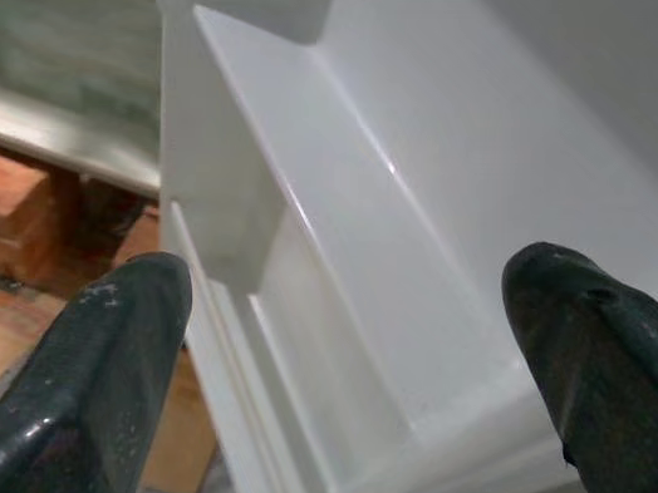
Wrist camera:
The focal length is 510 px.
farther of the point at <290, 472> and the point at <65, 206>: The point at <65, 206>.
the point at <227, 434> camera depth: 17.6 inches.
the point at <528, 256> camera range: 3.9 inches.
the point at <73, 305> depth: 2.8 inches.
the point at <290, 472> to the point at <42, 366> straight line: 16.3 inches.
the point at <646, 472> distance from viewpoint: 2.6 inches.
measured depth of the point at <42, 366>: 2.3 inches.
